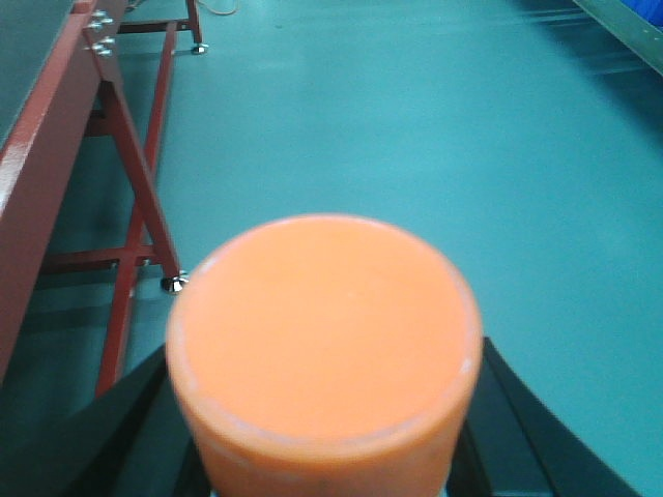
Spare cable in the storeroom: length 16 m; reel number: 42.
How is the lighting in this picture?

The light is fairly even, with a soft sheen on the floor and darker shadows under the structures at the sides.

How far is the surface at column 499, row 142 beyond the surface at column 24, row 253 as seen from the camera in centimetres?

My estimate is 122 centimeters.

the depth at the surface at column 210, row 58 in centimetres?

About 214 centimeters from the camera.

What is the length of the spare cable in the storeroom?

16 m

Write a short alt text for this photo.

An orange cylinder seen close up above a teal-green floor, with a dark red metal frame at the left.

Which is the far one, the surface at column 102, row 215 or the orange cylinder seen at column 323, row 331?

Looks like the surface at column 102, row 215.

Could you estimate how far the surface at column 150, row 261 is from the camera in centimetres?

Somewhere near 132 centimeters.

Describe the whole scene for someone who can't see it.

A round orange object with a flat top fills the lower middle of the view, with dark parts on either side of it. Behind it is a smooth teal-green floor. A dark red metal frame with shiny feet stands on the left, and a green edge with something blue beyond it shows in the top right corner.

